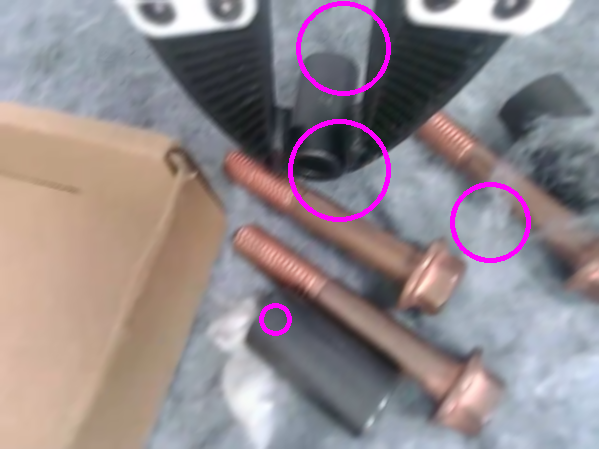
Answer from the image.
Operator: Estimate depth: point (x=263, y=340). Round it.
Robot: Approx. 10 cm
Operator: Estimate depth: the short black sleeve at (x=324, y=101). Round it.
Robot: Approx. 11 cm
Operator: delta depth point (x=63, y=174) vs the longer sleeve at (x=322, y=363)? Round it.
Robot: Approx. 2 cm
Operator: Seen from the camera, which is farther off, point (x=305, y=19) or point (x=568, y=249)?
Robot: Point (x=305, y=19)
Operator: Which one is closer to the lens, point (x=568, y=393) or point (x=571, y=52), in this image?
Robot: Point (x=568, y=393)
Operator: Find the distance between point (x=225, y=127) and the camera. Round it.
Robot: Approx. 10 cm
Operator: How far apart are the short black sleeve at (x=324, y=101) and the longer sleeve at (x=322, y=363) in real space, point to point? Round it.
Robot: Approx. 7 cm
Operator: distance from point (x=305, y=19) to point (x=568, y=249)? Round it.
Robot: Approx. 11 cm
